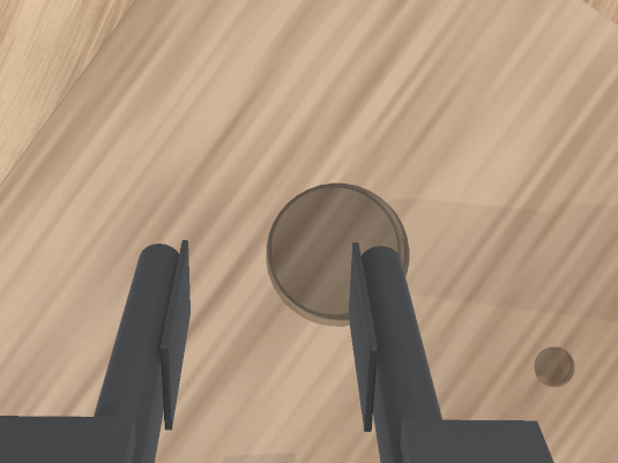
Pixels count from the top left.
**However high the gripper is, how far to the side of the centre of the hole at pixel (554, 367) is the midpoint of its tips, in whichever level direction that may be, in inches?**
2.6

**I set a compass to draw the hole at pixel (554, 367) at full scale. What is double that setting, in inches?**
0.4

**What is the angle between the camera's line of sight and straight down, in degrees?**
1

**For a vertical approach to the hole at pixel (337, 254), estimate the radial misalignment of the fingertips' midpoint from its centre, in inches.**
0.6

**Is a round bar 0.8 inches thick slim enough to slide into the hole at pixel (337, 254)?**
yes

